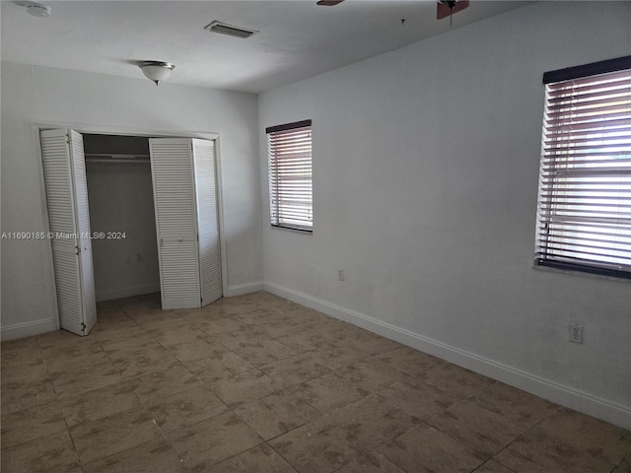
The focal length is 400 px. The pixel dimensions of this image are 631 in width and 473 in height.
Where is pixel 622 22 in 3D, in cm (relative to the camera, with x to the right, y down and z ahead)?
(168, -118, 222)

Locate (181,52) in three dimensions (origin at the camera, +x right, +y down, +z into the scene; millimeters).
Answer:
(-1142, -1572, 3457)

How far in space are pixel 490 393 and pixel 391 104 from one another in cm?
240

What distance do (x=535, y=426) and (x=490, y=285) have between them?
3.08 ft

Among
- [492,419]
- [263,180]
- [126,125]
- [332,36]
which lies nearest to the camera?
[492,419]

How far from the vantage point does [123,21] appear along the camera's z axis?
276cm

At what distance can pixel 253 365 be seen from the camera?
10.7ft

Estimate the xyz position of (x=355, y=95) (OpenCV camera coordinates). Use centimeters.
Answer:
(38, -135, 386)

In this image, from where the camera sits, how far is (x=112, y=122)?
14.0 ft

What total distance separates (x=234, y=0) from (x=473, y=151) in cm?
190

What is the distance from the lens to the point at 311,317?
4.37 m

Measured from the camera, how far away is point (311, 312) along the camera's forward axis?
4535 mm

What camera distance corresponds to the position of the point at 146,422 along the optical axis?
2.51m

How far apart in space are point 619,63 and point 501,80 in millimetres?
675

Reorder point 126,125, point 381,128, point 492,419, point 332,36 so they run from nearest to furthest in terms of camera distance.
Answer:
point 492,419 < point 332,36 < point 381,128 < point 126,125

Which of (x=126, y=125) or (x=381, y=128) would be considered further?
(x=126, y=125)

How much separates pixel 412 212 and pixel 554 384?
5.24ft

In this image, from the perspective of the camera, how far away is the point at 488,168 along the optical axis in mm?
2869

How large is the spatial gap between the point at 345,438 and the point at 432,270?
154 centimetres

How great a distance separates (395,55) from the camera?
11.3 ft

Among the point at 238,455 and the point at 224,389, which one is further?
the point at 224,389

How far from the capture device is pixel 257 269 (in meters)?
5.45

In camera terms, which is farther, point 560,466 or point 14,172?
point 14,172
